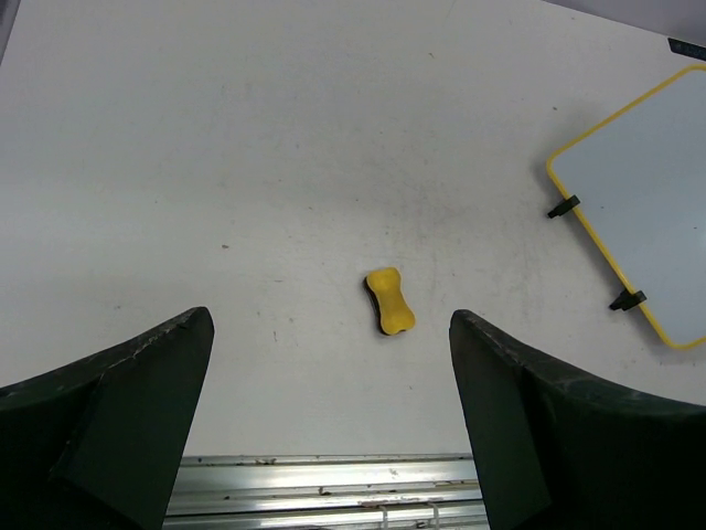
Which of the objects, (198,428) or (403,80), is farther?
(403,80)

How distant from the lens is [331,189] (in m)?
0.513

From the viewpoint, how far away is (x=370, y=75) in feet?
1.890

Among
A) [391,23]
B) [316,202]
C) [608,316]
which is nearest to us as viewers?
[316,202]

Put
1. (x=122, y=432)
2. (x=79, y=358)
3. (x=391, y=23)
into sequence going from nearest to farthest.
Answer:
1. (x=122, y=432)
2. (x=79, y=358)
3. (x=391, y=23)

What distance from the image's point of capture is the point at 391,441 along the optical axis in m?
0.446

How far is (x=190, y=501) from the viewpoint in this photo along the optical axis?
38.7cm

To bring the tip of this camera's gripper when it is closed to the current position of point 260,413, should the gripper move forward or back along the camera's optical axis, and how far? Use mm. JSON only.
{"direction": "forward", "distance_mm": 274}

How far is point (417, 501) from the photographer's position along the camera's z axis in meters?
0.437

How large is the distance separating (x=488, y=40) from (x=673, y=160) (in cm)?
31.1

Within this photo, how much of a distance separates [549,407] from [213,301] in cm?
40.4

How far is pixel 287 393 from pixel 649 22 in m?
0.894

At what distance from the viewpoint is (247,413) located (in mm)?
421

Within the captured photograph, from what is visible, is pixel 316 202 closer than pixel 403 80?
Yes

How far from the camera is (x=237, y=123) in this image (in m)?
0.507

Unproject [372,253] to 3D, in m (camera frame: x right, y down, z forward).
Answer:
(0.032, -0.018, 0.503)

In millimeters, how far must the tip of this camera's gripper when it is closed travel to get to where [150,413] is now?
64

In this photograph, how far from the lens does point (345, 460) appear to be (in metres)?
0.431

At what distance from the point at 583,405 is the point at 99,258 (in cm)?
45.7

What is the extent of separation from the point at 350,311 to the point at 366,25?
0.407 meters

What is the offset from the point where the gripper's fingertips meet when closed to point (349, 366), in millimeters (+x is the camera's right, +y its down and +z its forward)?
(10, 86, 309)

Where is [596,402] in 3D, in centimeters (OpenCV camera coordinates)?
(4.0, 2.1, 6.8)

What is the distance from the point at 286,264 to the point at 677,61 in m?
0.797

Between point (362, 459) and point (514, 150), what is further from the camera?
point (514, 150)

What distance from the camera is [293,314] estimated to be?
1.509 ft

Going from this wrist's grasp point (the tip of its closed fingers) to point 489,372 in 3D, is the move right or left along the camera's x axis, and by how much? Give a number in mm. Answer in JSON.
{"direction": "right", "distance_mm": 41}

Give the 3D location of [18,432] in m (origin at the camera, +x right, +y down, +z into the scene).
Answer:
(-0.048, 0.024, 0.063)
